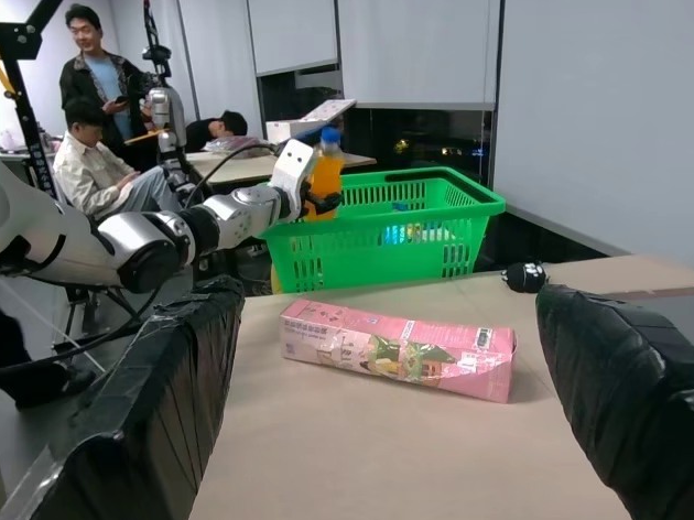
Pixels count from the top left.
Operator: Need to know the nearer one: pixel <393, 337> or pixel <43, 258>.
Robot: Pixel <43, 258>.
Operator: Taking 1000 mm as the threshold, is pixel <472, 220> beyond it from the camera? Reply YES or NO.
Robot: NO.
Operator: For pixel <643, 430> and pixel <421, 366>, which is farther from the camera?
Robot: Pixel <421, 366>.
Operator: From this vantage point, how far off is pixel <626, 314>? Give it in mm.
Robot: 74 mm.
